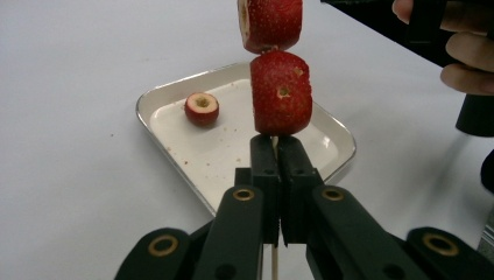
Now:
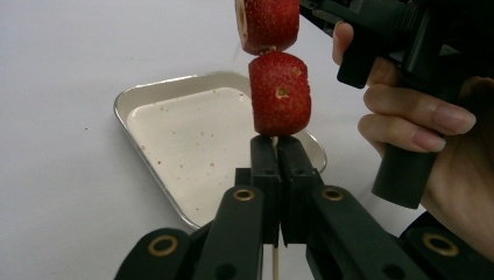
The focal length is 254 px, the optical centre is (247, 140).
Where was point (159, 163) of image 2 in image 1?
[186, 163]
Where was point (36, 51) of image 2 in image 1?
[57, 63]
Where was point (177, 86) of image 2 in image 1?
[195, 83]
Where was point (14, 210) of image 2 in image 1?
[56, 220]
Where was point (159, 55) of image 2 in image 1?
[173, 53]
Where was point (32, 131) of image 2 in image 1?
[62, 142]
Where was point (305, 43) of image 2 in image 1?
[320, 24]
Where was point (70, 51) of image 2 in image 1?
[88, 59]
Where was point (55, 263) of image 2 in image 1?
[99, 269]
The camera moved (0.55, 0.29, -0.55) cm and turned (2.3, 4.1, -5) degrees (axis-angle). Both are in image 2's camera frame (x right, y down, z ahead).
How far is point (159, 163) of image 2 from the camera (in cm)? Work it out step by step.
Match in image 1: (186, 163)
Lens distortion: small
Without the rotation = (186, 163) rotated by (-2.3, -4.1, 5) degrees = (164, 168)
Parallax in x = 164 − 159 = 5 px, too small to triangulate
Depth by eye ≈ 19.3 cm
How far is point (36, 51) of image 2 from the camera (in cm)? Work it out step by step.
Match in image 1: (57, 63)
Lens distortion: small
Without the rotation = (57, 63) rotated by (-2.3, -4.1, 5) degrees = (37, 52)
Parallax in x = 37 − 36 = 1 px, too small to triangulate
Depth by eye ≈ 23.6 cm
